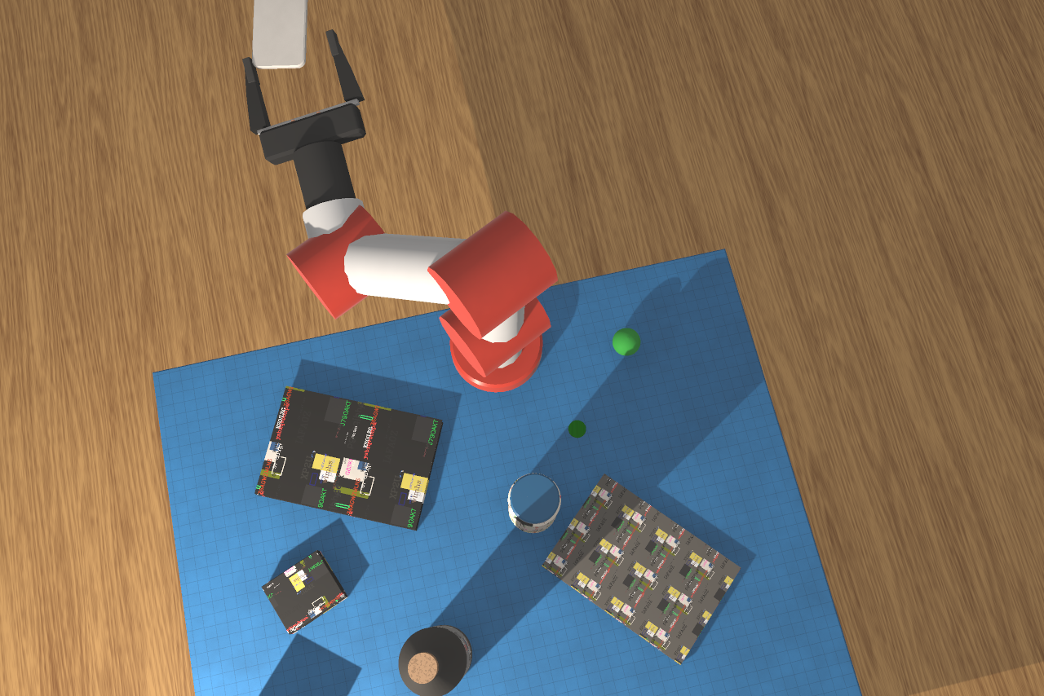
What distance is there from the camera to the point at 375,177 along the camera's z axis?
7.889ft

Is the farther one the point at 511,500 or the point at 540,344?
the point at 540,344

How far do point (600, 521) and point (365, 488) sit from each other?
0.322m

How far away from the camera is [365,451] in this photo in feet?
4.286

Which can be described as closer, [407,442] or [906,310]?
[407,442]

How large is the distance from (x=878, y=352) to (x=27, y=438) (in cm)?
202.7

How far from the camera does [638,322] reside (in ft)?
4.526

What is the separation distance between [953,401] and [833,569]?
0.504 m

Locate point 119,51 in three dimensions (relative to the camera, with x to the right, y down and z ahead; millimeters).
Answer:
(-1056, -777, 2494)

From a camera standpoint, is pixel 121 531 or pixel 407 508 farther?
pixel 121 531

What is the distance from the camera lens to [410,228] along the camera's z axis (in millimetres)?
2368

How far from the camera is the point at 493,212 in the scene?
2382 mm

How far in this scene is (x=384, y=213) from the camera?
2.378m

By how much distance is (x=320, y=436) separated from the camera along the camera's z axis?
4.302 ft

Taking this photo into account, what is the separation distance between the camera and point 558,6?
254.2 centimetres

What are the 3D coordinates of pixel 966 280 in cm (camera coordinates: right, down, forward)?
(109.6, -16.6, 234.4)

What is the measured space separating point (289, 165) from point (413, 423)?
4.292 feet
